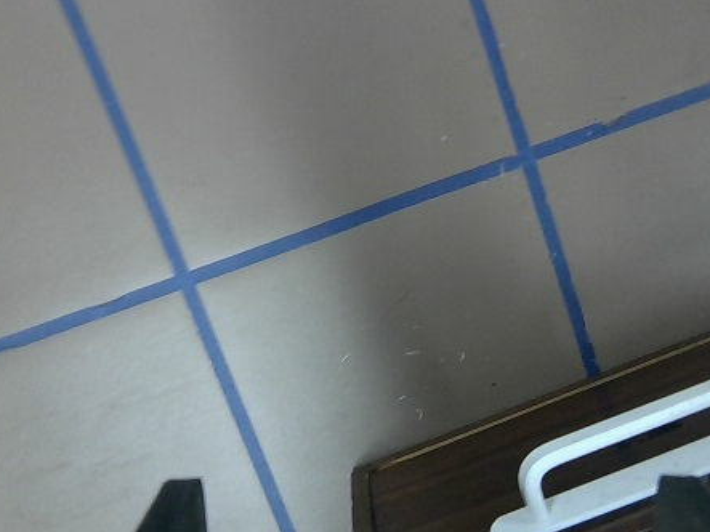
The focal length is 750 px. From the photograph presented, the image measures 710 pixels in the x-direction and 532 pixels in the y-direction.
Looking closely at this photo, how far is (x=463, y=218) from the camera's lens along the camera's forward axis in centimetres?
49.6

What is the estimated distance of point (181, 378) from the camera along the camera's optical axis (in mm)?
507

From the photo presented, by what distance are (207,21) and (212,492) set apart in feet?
1.026

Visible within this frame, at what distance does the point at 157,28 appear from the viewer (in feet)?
1.573

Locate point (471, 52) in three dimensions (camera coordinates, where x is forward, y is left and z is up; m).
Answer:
(0.483, -0.075, 0.136)

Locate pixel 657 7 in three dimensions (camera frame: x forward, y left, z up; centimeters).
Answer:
(48.2, -19.4, 16.6)

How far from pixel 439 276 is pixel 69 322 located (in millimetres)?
248

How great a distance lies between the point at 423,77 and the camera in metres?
0.485

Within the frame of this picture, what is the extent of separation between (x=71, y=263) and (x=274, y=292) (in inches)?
5.27

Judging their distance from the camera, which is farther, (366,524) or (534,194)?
(534,194)

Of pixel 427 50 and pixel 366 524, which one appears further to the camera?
pixel 427 50

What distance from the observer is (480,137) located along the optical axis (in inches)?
19.29

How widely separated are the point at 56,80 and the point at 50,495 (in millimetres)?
278

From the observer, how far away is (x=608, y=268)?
501 millimetres

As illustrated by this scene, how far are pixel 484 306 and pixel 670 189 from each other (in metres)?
0.146

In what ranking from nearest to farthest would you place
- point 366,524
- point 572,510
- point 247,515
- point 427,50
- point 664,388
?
point 572,510
point 366,524
point 664,388
point 427,50
point 247,515

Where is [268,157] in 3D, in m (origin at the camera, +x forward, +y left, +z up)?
(0.490, 0.056, 0.070)

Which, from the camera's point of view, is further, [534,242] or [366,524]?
[534,242]

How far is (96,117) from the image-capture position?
486mm

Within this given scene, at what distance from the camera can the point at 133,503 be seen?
517 millimetres

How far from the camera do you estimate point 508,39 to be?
483 mm

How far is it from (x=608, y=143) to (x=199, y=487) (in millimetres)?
421

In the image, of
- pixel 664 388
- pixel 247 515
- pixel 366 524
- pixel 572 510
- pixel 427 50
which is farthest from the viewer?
pixel 247 515
